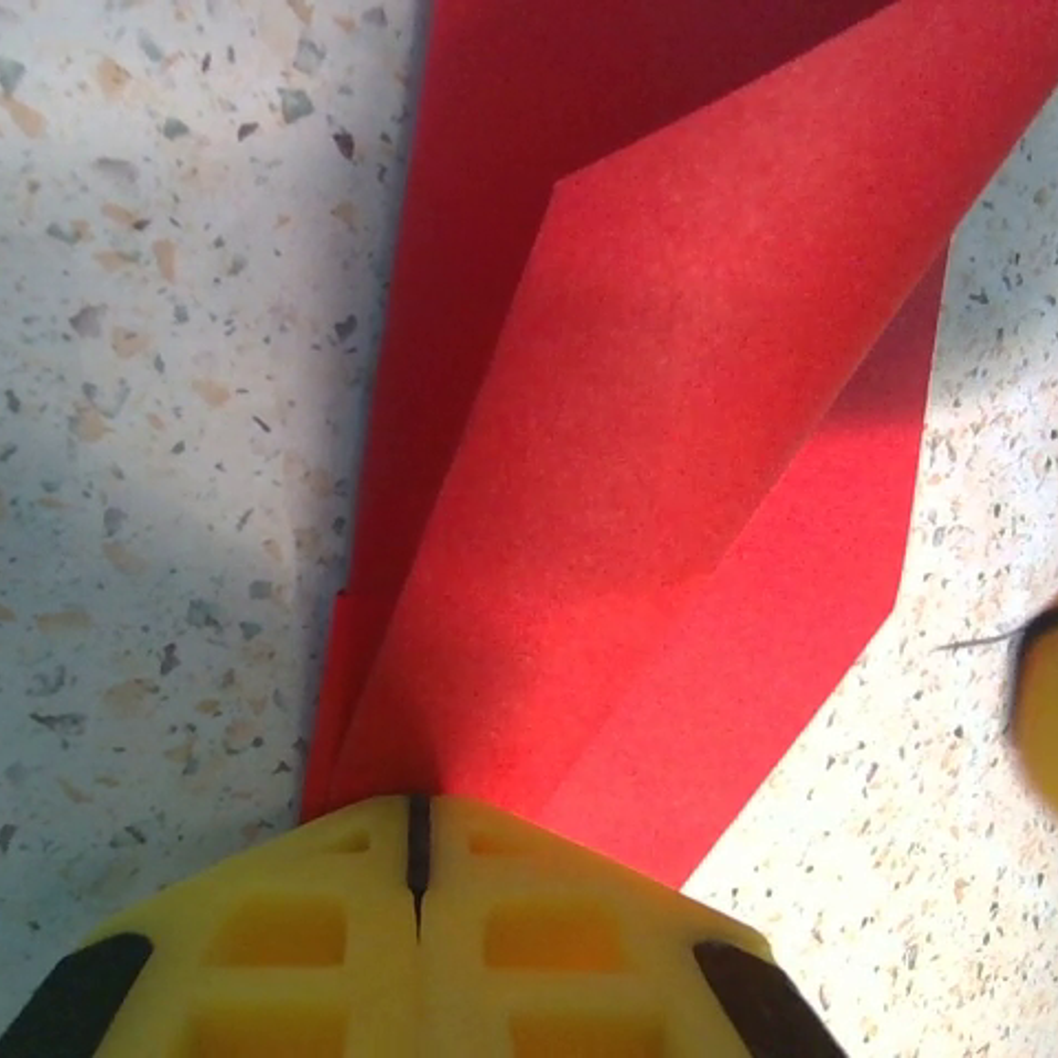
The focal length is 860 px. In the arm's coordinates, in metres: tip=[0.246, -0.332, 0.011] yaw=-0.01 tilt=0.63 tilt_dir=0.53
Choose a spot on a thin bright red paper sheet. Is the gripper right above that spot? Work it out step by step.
Thin bright red paper sheet: pixel (651, 441)
Going straight down, the gripper lands at: (406, 832)
Gap right in the picture ≈ 0.015 m
Gap up in the picture ≈ 0.043 m
Picture right, in the arm's axes = (cos(yaw), sin(yaw)) = (cos(-0.01), sin(-0.01)) = (1.000, -0.010)
Picture up, in the arm's axes = (-sin(yaw), cos(yaw)) = (0.010, 1.000)
Move = gap right · picture right + gap up · picture up = 0.015 · (1.000, -0.010) + 0.043 · (0.010, 1.000) = (0.015, 0.043) m
New position = tip + move = (0.246, -0.332) + (0.015, 0.043) = (0.261, -0.289) m
Length of the move = √(0.015² + 0.043²) = 0.046 m
Lined up (within 0.02 m)? 0.046 ≥ 0.02, so no
